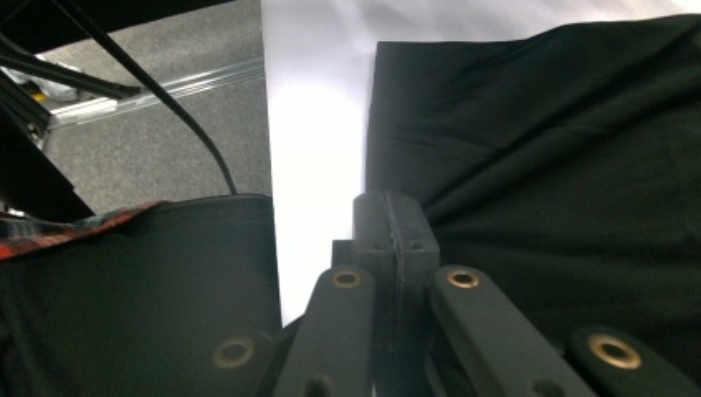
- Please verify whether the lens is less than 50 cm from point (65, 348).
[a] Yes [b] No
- a
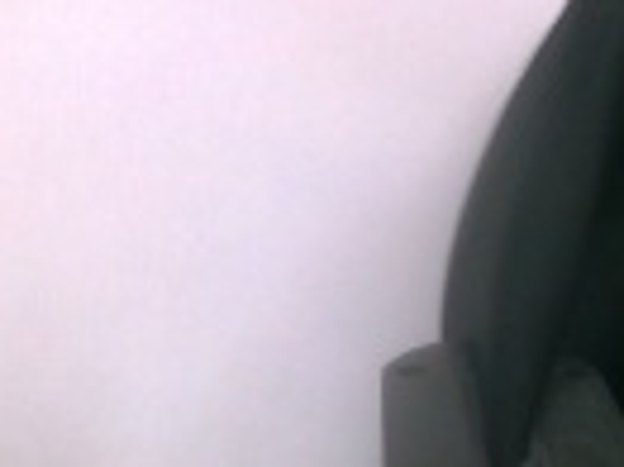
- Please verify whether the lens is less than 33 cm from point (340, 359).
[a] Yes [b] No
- a
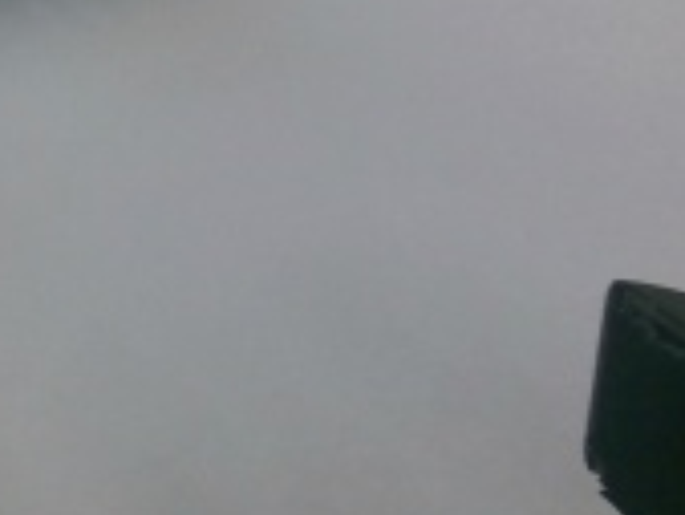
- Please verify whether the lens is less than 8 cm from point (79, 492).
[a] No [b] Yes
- a
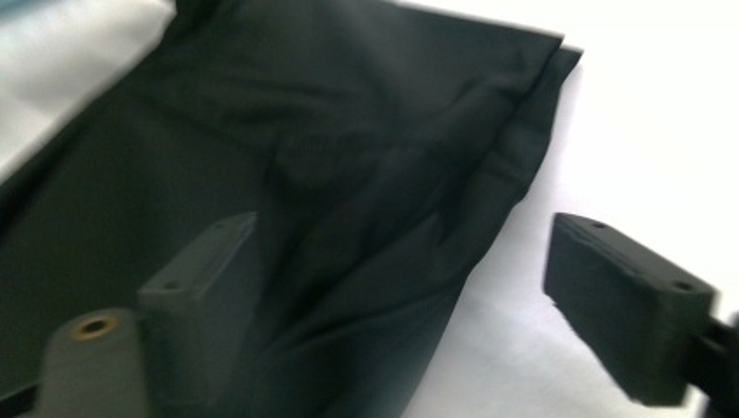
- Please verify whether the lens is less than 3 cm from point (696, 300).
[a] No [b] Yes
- a
